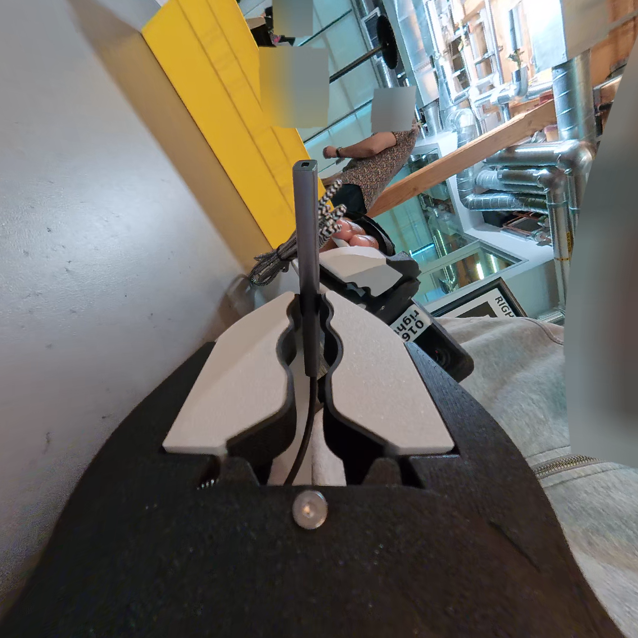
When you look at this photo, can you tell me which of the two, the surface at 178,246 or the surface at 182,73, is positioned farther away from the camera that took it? the surface at 182,73
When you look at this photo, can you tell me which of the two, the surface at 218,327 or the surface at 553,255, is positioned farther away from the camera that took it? the surface at 553,255
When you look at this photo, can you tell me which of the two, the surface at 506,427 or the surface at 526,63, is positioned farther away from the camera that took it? the surface at 526,63
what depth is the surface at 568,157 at 204.7 centimetres
